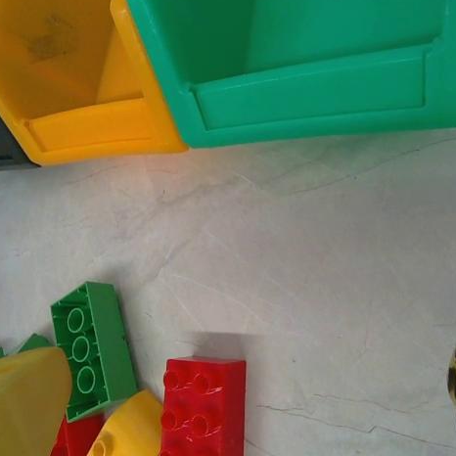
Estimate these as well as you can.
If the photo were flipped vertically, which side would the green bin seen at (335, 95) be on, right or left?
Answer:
Right.
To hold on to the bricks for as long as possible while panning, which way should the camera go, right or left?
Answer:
Left.
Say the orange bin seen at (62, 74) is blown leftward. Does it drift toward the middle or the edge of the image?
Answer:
The edge.
